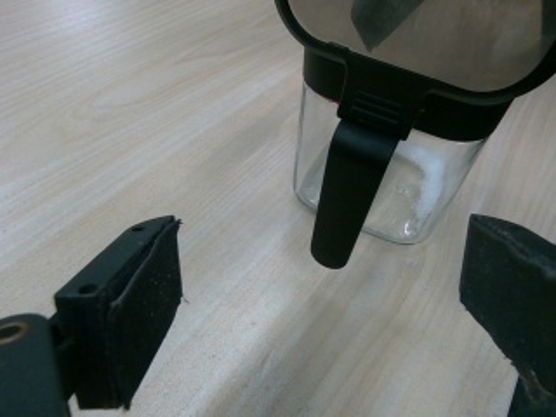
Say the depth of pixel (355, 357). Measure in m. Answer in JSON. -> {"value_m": 0.143}
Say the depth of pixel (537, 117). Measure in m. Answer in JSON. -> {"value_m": 0.252}
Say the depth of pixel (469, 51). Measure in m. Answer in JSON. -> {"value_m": 0.087}
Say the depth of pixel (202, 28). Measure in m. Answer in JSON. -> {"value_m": 0.306}
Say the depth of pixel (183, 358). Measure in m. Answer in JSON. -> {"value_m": 0.140}
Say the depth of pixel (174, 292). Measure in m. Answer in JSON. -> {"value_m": 0.093}
